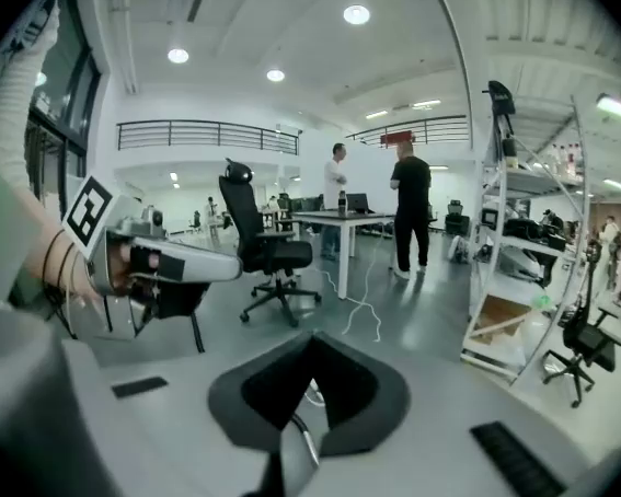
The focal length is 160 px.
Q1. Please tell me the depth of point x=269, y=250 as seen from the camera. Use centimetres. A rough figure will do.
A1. Estimated at 105cm.

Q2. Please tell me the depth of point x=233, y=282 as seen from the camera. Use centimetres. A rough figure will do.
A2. Estimated at 191cm.

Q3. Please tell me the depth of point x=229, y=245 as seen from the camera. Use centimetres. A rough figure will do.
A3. Estimated at 374cm.

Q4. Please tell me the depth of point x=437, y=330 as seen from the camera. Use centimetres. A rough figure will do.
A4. Estimated at 97cm.

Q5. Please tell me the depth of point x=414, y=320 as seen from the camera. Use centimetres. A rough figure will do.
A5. Estimated at 113cm.

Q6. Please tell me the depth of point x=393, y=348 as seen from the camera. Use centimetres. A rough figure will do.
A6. Estimated at 90cm.

